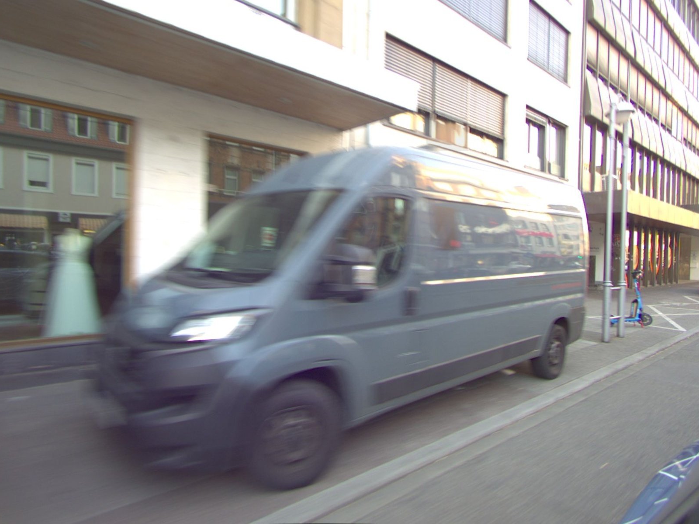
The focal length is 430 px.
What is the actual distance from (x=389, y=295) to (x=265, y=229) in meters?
1.06

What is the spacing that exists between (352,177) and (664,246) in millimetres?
27180

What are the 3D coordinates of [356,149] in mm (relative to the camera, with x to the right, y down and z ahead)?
(58, -918, 3664)

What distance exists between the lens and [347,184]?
127 inches

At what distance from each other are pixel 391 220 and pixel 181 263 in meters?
1.91

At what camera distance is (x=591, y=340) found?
26.2ft

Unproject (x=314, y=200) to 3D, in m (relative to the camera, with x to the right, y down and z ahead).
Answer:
(-0.26, -0.45, 3.25)

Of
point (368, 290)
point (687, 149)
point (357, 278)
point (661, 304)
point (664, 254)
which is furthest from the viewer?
point (687, 149)

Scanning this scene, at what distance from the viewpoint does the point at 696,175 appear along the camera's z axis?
28.7m

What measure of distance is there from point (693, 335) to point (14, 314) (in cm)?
1385

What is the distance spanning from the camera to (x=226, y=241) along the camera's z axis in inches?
140

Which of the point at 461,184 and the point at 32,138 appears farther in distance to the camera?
the point at 32,138

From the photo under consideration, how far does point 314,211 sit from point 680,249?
31.1 m

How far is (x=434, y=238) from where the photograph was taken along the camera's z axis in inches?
143

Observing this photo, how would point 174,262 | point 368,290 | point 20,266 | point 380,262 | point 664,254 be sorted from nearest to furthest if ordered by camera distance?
point 368,290 < point 380,262 < point 174,262 < point 20,266 < point 664,254

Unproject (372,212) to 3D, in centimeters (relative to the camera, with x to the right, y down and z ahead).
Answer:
(17, -36, 325)

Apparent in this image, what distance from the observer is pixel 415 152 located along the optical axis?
3605 millimetres

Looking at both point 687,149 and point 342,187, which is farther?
point 687,149

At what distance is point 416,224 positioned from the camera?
349 cm

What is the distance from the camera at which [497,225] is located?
444cm

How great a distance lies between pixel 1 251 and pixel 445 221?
1297 cm

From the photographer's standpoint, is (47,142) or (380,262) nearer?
(380,262)

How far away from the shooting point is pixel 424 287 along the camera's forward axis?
3.57 metres
